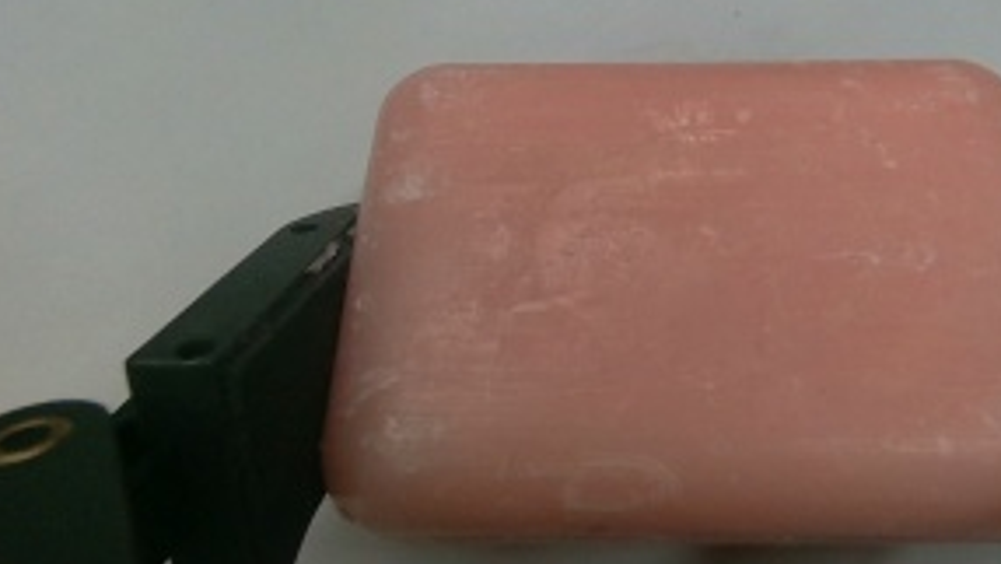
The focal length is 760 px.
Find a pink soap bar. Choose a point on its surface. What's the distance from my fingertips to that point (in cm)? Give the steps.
Where the fingertips would meet: pixel (681, 254), depth ~ 11.4 cm
Pink soap bar: pixel (712, 320), depth ~ 7.2 cm
Forward = object depth - fingertip depth = 7.2 - 11.4 = -4.2 cm
Right of the fingertips ~ -0.1 cm
Down from the fingertips ~ 0.4 cm
Distance = sqrt(forward**2 + right**2 + down**2) = sqrt((-4.2)**2 + (-0.1)**2 + 0.4**2) = 4.2 cm
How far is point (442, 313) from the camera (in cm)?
7.3
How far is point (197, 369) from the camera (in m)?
0.061
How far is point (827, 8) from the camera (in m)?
0.142
